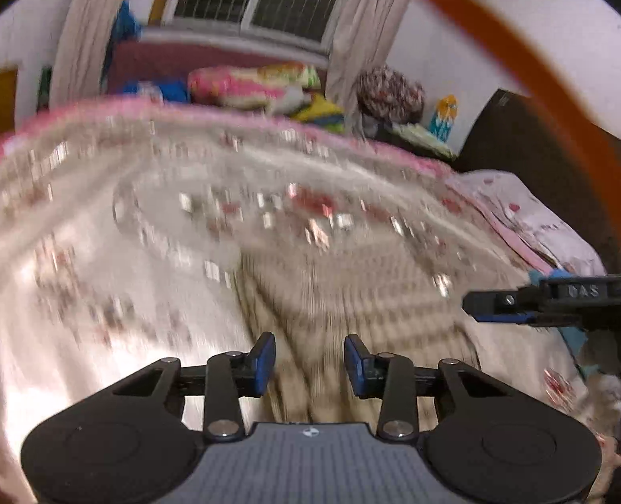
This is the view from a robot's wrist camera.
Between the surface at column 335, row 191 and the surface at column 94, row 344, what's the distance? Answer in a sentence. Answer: From the surface at column 335, row 191 to the surface at column 94, row 344 it is 487 millimetres.
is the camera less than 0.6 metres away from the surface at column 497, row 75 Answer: nope
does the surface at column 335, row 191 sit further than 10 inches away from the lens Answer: yep
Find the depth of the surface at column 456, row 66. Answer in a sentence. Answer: The camera is separated from the surface at column 456, row 66 by 1599 millimetres.
